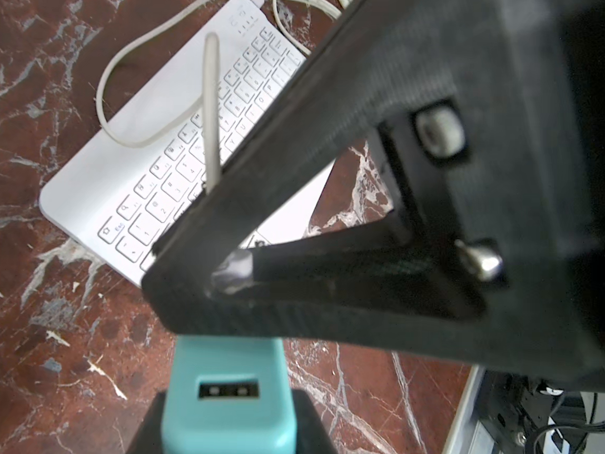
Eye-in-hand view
What's the distance to the spot at pixel <367, 214> from the camera position?
[A] 14.1 centimetres [B] 21.4 centimetres [C] 9.3 centimetres [D] 32.6 centimetres

D

The spot at pixel <226, 400> is how far from the camera?
[A] 11.7 centimetres [B] 6.9 centimetres [C] 19.9 centimetres [D] 33.7 centimetres

B

In terms of distance from the camera, by what margin does the spot at pixel <367, 408> exceed the spot at pixel <107, 195>?
[A] 3.5 centimetres [B] 7.7 centimetres

B

Estimate depth: the spot at pixel <115, 240>.
[A] 105.5 centimetres [B] 33.2 centimetres [C] 59.1 centimetres [D] 18.6 centimetres

D

Which is farther out, the spot at pixel <163, 38> or the spot at pixel <571, 432>?
[A] the spot at pixel <571, 432> [B] the spot at pixel <163, 38>

A

Tell me the distance between the spot at pixel <571, 432> and the spot at pixel <107, 195>.
[A] 20.7 centimetres [B] 45.9 centimetres [C] 68.3 centimetres [D] 30.8 centimetres

B

